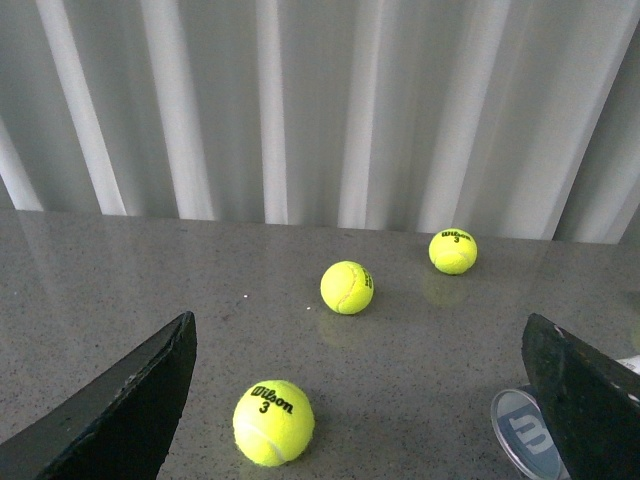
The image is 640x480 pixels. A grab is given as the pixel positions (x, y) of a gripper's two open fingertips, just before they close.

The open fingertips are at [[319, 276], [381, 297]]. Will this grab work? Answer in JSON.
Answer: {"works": true}

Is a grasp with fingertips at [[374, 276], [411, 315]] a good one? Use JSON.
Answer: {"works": false, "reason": "misses"}

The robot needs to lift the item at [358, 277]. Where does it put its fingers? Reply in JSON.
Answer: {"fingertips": [[318, 295], [375, 286]]}

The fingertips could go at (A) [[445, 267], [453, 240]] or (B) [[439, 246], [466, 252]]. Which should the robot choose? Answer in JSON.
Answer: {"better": "A", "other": "too_narrow"}

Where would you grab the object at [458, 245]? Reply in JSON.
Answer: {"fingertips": [[423, 247], [481, 260]]}

